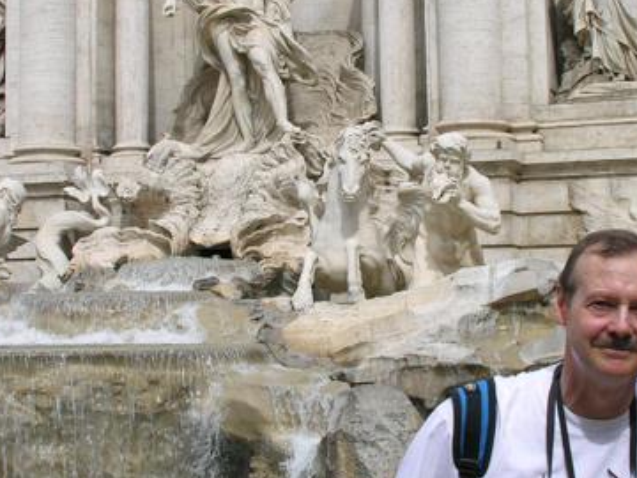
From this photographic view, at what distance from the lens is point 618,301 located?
2363 millimetres

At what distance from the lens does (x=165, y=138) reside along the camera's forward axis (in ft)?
58.6

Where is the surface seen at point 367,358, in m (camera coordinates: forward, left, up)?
(10.92, -0.40, -0.98)

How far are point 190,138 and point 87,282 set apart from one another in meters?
4.16

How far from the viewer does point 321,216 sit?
44.6ft

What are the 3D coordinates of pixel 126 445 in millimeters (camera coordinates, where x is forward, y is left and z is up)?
(10906, 1569, -1685)

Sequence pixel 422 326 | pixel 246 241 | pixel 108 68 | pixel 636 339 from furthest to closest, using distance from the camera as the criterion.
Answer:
pixel 108 68, pixel 246 241, pixel 422 326, pixel 636 339

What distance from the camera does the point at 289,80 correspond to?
18093mm

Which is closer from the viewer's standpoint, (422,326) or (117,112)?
(422,326)

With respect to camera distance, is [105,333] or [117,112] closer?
[105,333]

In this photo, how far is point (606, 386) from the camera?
2.38 meters

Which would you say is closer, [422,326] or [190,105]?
[422,326]

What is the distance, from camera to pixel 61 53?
60.3 feet

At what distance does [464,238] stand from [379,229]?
103 cm

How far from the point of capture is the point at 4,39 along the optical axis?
769 inches

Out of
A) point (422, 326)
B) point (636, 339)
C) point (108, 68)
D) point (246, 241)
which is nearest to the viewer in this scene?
point (636, 339)

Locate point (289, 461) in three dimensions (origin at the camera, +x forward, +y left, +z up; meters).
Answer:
(10.42, 0.23, -1.74)

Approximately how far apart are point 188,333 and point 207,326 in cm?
19

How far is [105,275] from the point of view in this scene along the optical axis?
49.3 feet

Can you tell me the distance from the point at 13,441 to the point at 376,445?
3299 millimetres

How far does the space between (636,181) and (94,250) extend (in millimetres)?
6559

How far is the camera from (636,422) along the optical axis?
2.46m

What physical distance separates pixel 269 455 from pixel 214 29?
28.5 ft
